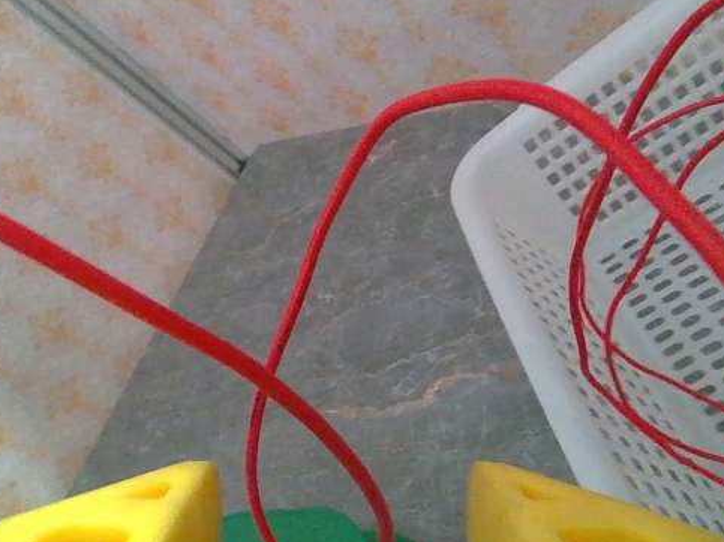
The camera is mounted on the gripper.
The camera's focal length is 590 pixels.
Query: Work out how far left or right the basket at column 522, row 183 is from the claw.
Result: right by 10.9cm
Query: How far must the jaws travel forward to reach the level of the basket?
Result: 27.5cm
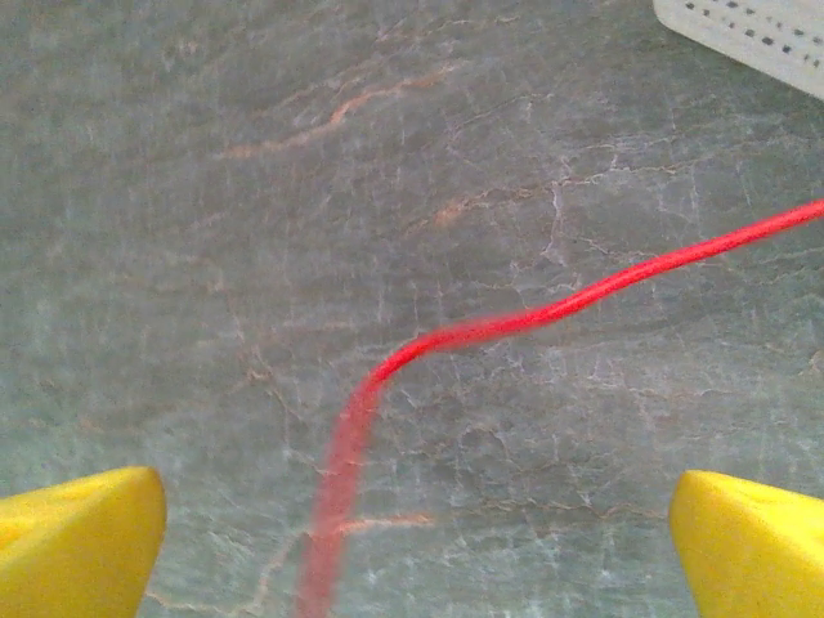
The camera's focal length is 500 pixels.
Query: Work out how far left or right the white basket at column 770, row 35 is from the claw.
Result: right by 18.8cm
Query: How far must the jaws travel forward to reach the level of the white basket?
Result: 23.4cm
